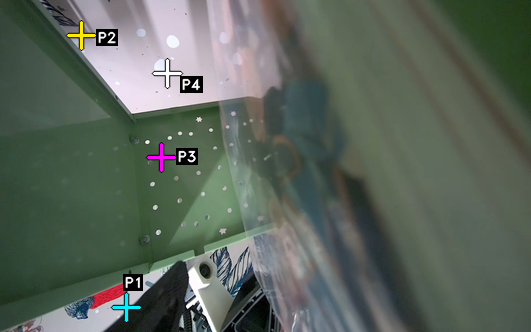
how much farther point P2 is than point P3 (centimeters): 4.7
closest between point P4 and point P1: point P4
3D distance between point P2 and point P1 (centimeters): 63.9
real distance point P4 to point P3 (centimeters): 24.3
